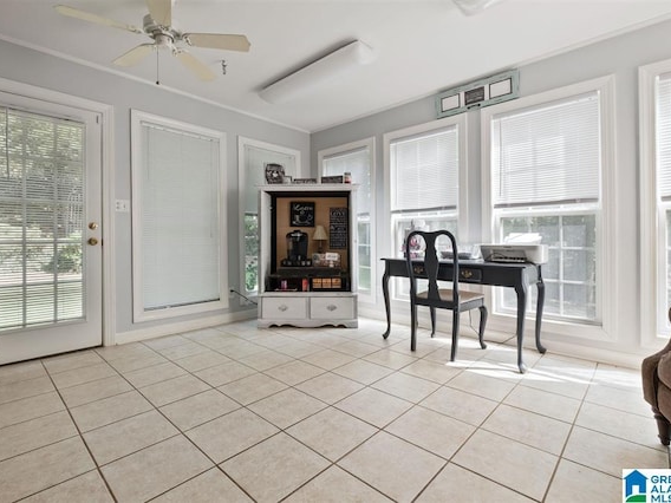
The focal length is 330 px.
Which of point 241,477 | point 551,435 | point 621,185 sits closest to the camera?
point 241,477

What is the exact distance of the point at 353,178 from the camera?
4513 millimetres

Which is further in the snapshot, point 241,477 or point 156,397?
point 156,397

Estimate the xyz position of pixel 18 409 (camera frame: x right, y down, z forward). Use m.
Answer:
(-1.87, 0.93, 1.94)

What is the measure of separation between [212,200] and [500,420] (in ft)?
11.3

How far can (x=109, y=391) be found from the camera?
217cm

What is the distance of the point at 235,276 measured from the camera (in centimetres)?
408

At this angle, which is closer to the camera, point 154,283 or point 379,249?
point 154,283

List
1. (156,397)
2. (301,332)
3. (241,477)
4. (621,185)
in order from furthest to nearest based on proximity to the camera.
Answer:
1. (301,332)
2. (621,185)
3. (156,397)
4. (241,477)

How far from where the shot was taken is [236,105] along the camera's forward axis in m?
3.97

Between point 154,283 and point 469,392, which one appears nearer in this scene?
point 469,392

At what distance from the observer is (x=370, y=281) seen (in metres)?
4.33

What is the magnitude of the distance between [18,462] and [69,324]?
1719 millimetres

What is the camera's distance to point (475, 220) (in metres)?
3.36

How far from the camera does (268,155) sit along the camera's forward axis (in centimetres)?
445

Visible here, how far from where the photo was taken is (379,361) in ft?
8.87

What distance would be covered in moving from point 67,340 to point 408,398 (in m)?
2.92

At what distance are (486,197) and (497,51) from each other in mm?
1260

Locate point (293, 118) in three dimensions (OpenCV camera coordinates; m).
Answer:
(-0.56, -1.78, 4.42)

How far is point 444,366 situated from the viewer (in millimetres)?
2594

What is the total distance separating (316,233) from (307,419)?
260cm

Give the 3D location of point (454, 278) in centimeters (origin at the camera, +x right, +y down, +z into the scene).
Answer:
(98, 22, 274)

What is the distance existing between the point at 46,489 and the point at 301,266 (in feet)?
9.69
